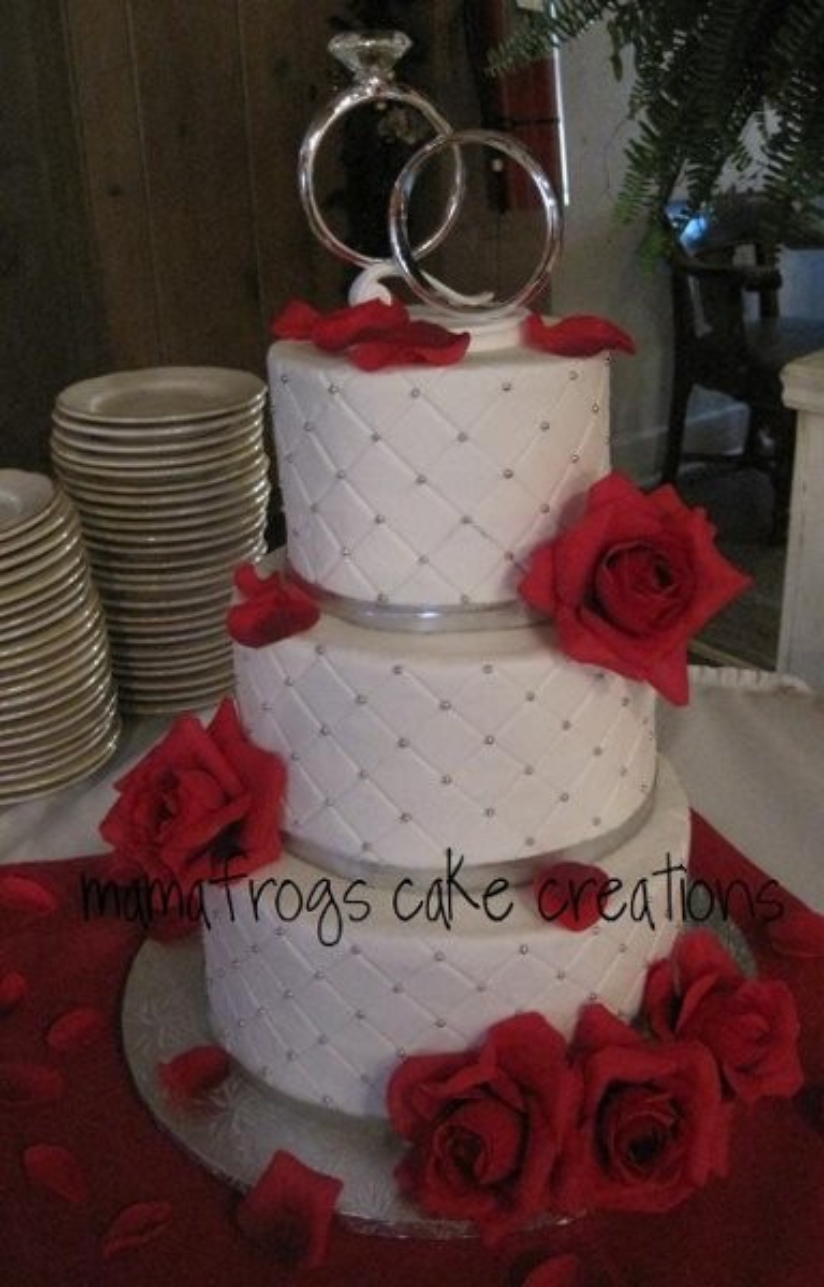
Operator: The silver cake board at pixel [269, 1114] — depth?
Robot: 1041 mm
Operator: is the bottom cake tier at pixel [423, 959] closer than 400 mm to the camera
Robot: no
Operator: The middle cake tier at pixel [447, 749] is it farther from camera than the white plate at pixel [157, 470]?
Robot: no
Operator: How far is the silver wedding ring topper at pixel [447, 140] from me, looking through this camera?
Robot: 922 mm
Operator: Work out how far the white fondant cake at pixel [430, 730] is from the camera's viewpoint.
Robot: 958 mm
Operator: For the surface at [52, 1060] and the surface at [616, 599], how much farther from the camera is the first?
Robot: 151 mm
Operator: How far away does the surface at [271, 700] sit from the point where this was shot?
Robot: 1001 mm
